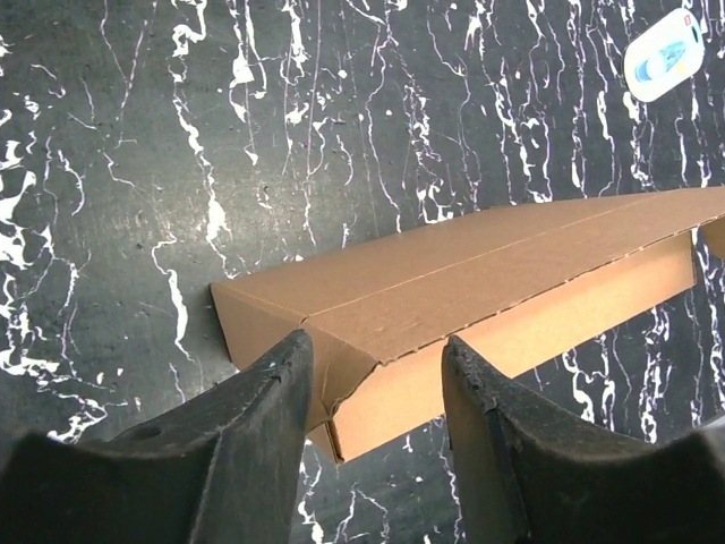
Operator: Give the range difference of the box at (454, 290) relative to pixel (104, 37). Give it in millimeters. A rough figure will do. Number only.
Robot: -109
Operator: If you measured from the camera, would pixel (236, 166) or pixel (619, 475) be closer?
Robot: pixel (619, 475)
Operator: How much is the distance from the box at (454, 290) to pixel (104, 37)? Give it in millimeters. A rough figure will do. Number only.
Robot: 281
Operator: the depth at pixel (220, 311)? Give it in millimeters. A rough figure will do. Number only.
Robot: 338
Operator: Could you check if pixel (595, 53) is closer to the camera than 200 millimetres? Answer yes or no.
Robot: No.
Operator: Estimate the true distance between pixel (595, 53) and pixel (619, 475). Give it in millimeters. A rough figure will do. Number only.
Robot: 587
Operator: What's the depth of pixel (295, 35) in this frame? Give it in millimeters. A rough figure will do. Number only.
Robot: 375
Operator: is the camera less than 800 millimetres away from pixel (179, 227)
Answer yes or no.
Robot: Yes.
